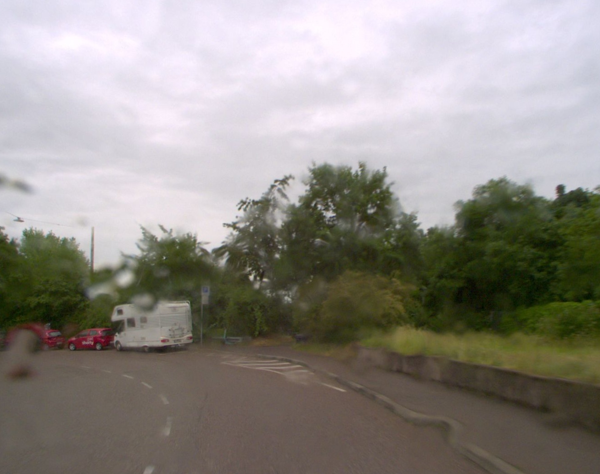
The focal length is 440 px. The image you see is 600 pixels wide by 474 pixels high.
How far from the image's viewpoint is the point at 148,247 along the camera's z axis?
34546mm

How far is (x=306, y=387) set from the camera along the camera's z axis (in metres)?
10.3

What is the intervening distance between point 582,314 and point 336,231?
38.3 feet

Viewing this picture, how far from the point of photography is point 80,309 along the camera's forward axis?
117 ft

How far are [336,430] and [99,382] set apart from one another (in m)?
10.7

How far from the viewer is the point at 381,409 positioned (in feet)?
23.8

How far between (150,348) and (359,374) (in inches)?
700

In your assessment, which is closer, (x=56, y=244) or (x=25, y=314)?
(x=25, y=314)

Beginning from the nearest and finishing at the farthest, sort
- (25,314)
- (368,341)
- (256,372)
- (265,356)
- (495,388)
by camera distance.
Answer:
(495,388)
(256,372)
(368,341)
(265,356)
(25,314)

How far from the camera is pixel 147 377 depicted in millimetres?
14384

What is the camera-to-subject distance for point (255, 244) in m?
31.0

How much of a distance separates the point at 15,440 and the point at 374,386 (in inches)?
264

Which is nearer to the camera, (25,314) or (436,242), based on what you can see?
(436,242)

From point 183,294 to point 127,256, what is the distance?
5.05 metres

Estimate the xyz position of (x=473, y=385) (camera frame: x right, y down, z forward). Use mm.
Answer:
(3410, 2872, 8445)

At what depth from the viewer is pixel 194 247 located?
116 feet

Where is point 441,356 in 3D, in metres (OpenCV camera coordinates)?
(3.39, 2.82, 10.40)

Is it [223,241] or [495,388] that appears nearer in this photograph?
[495,388]

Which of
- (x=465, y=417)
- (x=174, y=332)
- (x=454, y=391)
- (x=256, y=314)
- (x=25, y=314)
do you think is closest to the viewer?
(x=465, y=417)

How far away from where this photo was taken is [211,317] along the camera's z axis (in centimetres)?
3081

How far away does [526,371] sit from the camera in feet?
23.1

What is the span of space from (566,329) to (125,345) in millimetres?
23592

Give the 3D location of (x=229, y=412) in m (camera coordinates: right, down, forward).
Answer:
(-1.28, 3.12, 7.55)
